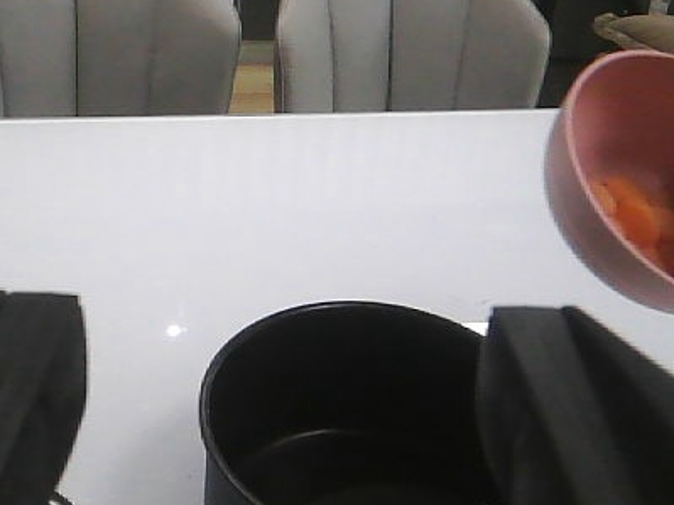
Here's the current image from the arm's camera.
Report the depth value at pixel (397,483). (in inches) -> It's 18.5 inches away.
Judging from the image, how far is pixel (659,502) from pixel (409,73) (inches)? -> Just about 54.3 inches.
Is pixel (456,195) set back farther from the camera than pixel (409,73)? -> no
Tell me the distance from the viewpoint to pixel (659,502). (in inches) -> Its depth is about 3.3 inches.
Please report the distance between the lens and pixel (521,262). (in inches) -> 28.0 inches, roughly.
